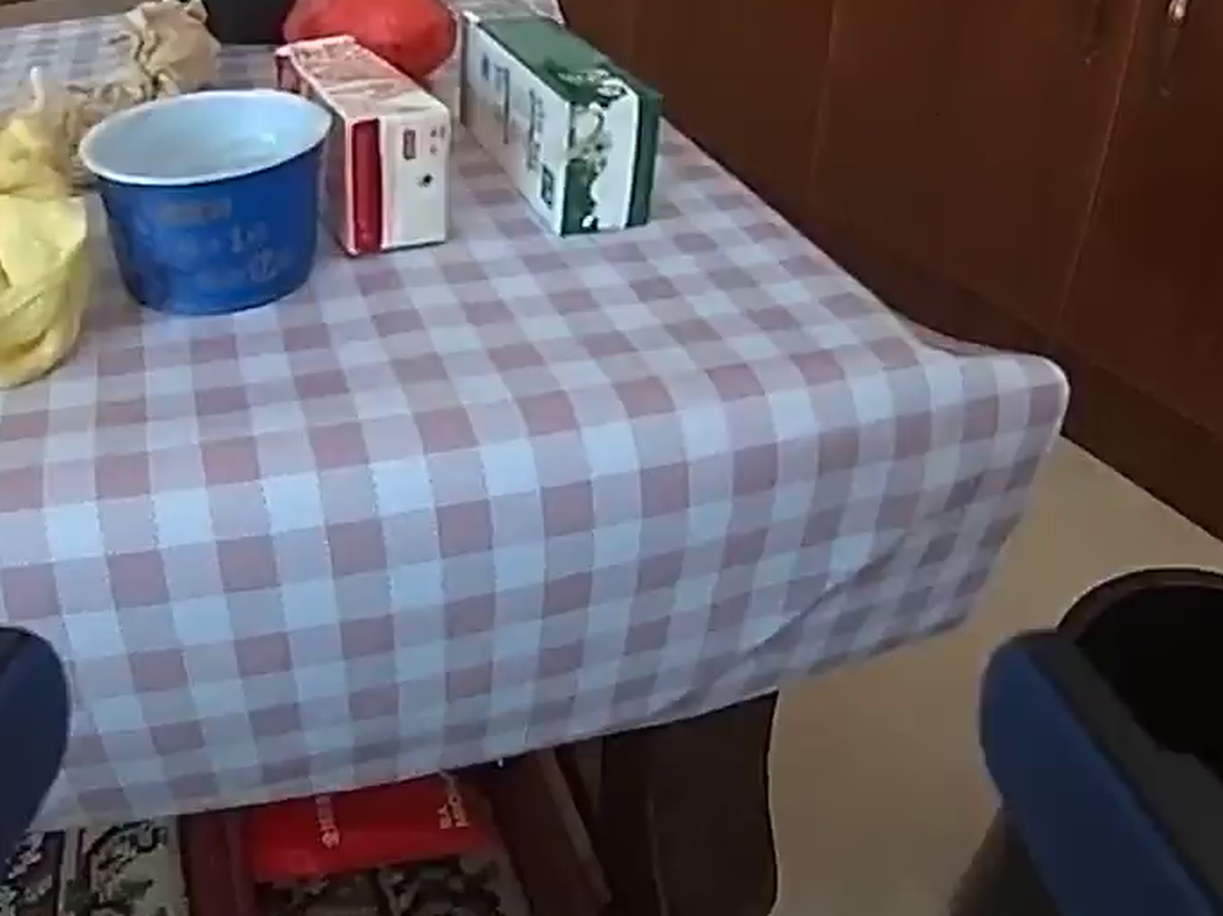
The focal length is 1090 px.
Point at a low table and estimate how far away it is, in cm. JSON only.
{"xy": [186, 503], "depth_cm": 26.6}
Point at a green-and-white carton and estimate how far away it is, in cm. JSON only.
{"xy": [562, 116], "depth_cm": 37.8}
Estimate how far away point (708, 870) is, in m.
0.463
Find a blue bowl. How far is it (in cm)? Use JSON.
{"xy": [205, 218], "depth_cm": 31.9}
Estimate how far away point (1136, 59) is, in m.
0.883
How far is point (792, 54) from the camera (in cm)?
126.8
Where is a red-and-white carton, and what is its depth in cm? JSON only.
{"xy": [375, 155], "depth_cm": 35.8}
